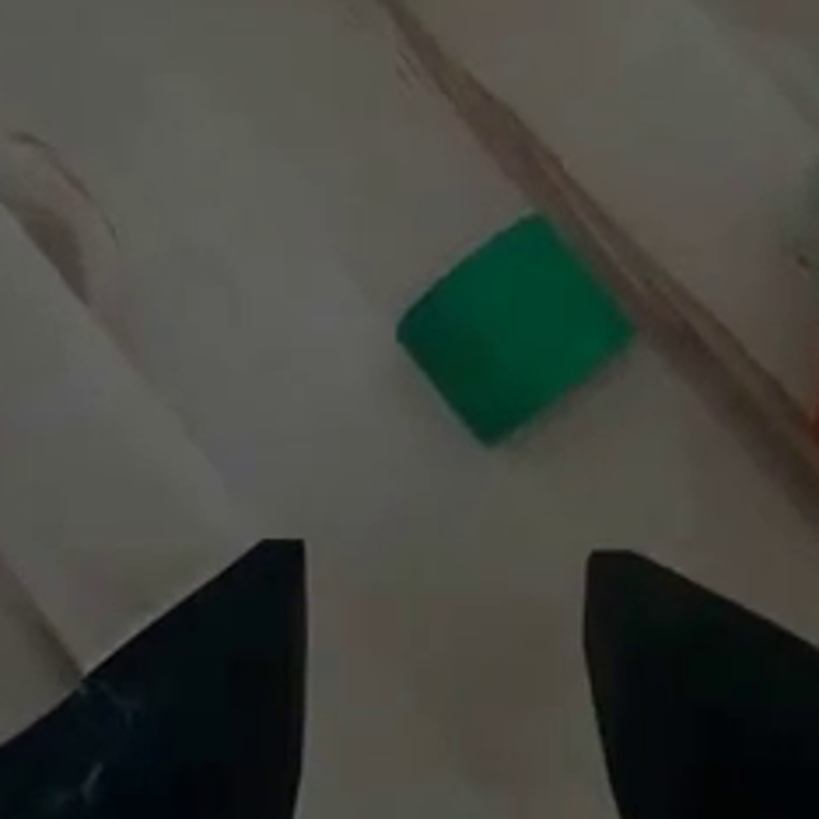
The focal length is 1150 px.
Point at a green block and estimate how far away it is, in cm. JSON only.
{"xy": [516, 330], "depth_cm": 21.5}
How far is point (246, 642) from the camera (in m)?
0.08
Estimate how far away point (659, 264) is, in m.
0.23
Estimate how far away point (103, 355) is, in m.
0.24
